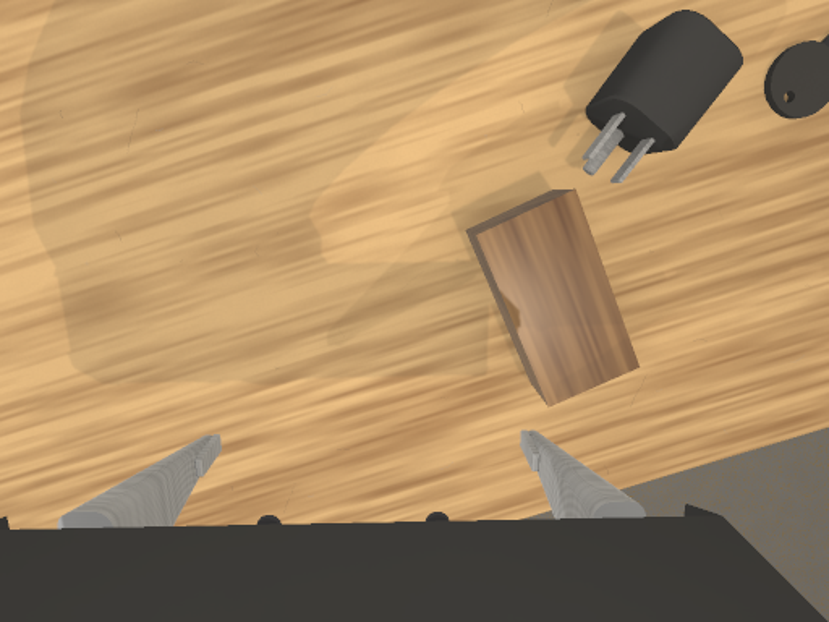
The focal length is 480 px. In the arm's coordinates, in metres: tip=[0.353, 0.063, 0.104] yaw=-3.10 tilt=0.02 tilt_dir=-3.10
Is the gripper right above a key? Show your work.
Key: pixel (799, 80)
Spot straight below the gripper: (375, 393)
Error right in the image ≈ 0.153 m
Error up in the image ≈ 0.118 m
Image right, in the arm's axes = (cos(yaw), sin(yaw)) = (cos(-3.10), sin(-3.10)) = (-0.999, -0.042)
Image up, in the arm's axes = (-sin(yaw), cos(yaw)) = (0.042, -0.999)
Move = error right * image right + error up * image up = 0.153 * (-0.999, -0.042) + 0.118 * (0.042, -0.999) = (-0.148, -0.124) m
New position = tip + move = (0.353, 0.063) + (-0.148, -0.124) = (0.205, -0.061) m
Distance to move = sqrt((-0.148)^2 + (-0.124)^2) = 0.193 m
Lined up (within 0.02 m)? 0.193 >= 0.02, so no
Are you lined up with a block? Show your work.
Block: pixel (554, 295)
Spot straight below the gripper: (375, 393)
Error right in the image ≈ 0.063 m
Error up in the image ≈ 0.044 m
Image right, in the arm's axes = (cos(yaw), sin(yaw)) = (cos(-3.10), sin(-3.10)) = (-0.999, -0.042)
Image up, in the arm's axes = (-sin(yaw), cos(yaw)) = (0.042, -0.999)
Move = error right * image right + error up * image up = 0.063 * (-0.999, -0.042) + 0.044 * (0.042, -0.999) = (-0.061, -0.047) m
New position = tip + move = (0.353, 0.063) + (-0.061, -0.047) = (0.292, 0.016) m
Distance to move = sqrt((-0.061)^2 + (-0.047)^2) = 0.077 m
Lined up (within 0.02 m)? 0.077 >= 0.02, so no
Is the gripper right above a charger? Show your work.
Charger: pixel (661, 89)
Spot straight below the gripper: (375, 393)
Error right in the image ≈ 0.087 m
Error up in the image ≈ 0.107 m
Image right, in the arm's axes = (cos(yaw), sin(yaw)) = (cos(-3.10), sin(-3.10)) = (-0.999, -0.042)
Image up, in the arm's axes = (-sin(yaw), cos(yaw)) = (0.042, -0.999)
Move = error right * image right + error up * image up = 0.087 * (-0.999, -0.042) + 0.107 * (0.042, -0.999) = (-0.082, -0.111) m
New position = tip + move = (0.353, 0.063) + (-0.082, -0.111) = (0.271, -0.048) m
Distance to move = sqrt((-0.082)^2 + (-0.111)^2) = 0.138 m
Lined up (within 0.02 m)? 0.138 >= 0.02, so no
